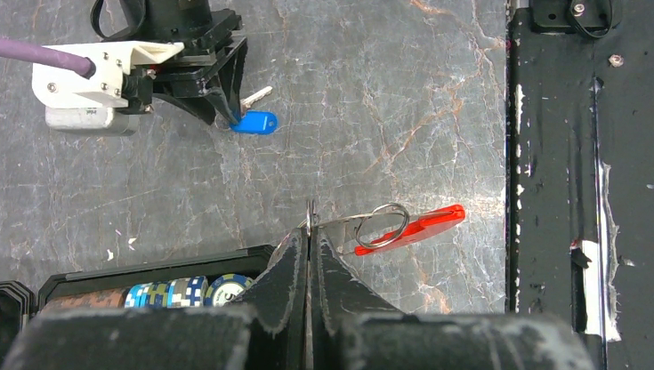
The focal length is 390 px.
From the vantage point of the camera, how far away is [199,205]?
355 mm

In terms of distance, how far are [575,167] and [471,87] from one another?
108 millimetres

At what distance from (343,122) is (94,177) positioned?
0.836 feet

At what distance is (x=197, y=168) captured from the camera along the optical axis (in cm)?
36.4

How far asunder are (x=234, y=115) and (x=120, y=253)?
17.0cm

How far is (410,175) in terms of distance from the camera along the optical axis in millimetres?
335

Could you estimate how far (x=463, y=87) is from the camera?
34.8 cm

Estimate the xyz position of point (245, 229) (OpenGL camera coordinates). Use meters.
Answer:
(-0.074, -0.040, -0.343)

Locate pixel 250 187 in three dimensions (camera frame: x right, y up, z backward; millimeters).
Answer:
(-71, -2, -352)

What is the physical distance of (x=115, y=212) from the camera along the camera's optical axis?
0.36 m

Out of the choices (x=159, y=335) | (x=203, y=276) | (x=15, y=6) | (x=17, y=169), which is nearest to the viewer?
(x=159, y=335)

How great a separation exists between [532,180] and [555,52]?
0.393 ft

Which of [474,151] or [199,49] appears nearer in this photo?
[199,49]

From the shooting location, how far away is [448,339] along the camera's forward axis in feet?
0.10

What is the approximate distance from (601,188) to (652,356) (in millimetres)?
124

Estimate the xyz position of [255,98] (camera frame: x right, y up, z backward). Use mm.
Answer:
(-69, 84, -371)

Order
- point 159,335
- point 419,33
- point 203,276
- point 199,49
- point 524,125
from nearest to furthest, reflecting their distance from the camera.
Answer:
point 159,335 → point 199,49 → point 203,276 → point 524,125 → point 419,33

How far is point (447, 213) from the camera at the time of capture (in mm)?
319

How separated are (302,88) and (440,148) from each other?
14.0 centimetres

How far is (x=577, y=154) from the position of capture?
319mm

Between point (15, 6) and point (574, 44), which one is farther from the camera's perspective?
point (15, 6)

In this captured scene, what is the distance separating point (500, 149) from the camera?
0.33 m

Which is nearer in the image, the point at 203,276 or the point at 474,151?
the point at 203,276
